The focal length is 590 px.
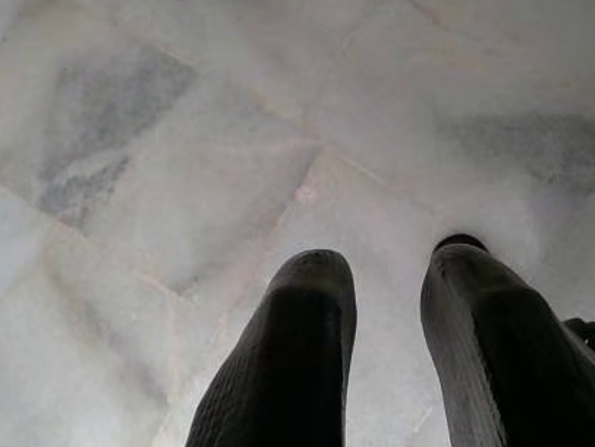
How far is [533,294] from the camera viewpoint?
0.242ft

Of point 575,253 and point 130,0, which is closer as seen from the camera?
point 575,253

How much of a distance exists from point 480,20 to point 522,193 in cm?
19.2

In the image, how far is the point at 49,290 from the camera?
759 millimetres

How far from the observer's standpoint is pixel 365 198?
2.160 ft

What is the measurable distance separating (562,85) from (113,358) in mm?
604

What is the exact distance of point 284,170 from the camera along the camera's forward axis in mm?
681

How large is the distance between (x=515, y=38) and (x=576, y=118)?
10.9 centimetres

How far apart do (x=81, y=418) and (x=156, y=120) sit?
37.6 cm

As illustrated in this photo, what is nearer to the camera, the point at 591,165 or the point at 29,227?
the point at 591,165

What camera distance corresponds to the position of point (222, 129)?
70.0cm

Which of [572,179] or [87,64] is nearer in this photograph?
[572,179]

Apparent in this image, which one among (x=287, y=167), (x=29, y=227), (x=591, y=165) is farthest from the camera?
(x=29, y=227)

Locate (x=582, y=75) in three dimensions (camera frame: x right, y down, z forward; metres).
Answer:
(0.300, -0.156, 0.603)

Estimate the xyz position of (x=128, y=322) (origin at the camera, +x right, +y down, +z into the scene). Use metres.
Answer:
(-0.202, 0.119, 0.731)

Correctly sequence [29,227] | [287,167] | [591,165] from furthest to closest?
[29,227] → [287,167] → [591,165]

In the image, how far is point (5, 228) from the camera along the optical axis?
30.55 inches

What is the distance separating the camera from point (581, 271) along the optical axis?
60.3 cm

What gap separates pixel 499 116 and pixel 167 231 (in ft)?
1.316

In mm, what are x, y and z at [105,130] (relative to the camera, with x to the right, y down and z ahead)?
(-231, -112, 739)

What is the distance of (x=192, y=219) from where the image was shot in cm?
71.0

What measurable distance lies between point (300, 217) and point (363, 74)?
174 millimetres

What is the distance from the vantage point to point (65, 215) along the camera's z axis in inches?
29.66
